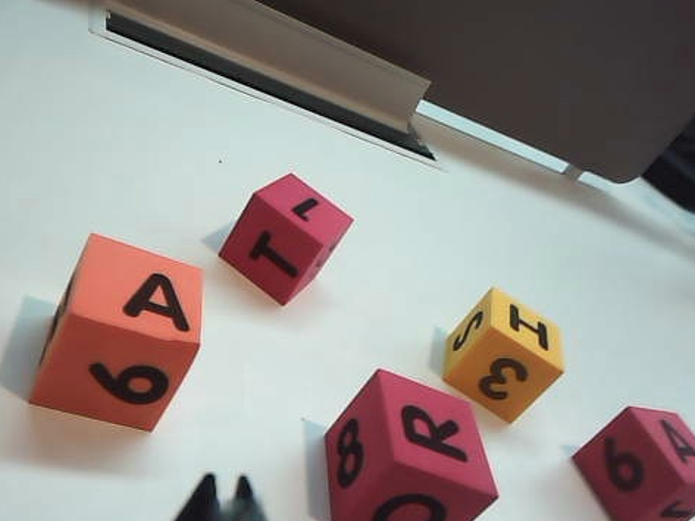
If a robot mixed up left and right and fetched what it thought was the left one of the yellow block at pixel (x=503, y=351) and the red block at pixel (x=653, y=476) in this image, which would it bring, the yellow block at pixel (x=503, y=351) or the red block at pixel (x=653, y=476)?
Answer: The red block.
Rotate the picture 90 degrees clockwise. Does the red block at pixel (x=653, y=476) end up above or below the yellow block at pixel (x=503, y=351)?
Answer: Below.
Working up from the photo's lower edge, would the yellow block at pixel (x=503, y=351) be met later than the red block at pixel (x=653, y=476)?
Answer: Yes.
